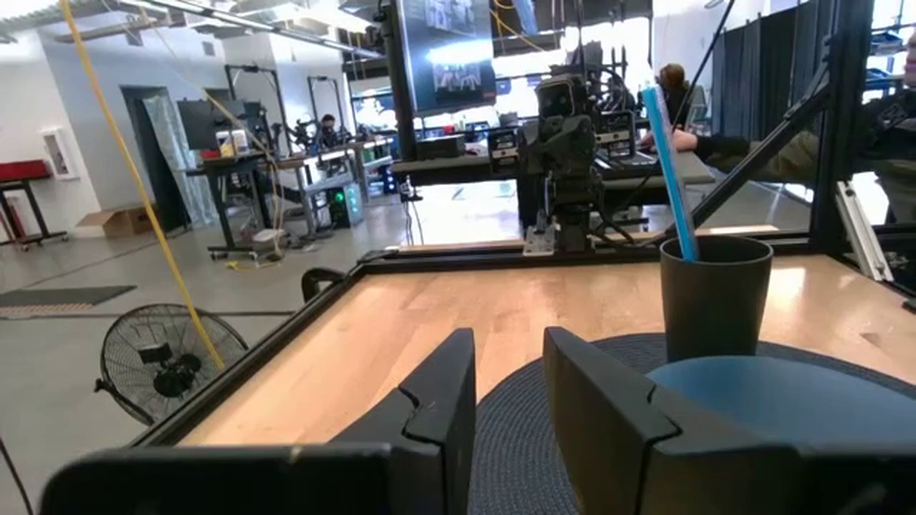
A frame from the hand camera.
- The gripper must shift which way to line up with the cup at 713,286, left or right?
- right
- how far forward must the claw go to be level with the cup at 713,286
- 20.1 centimetres
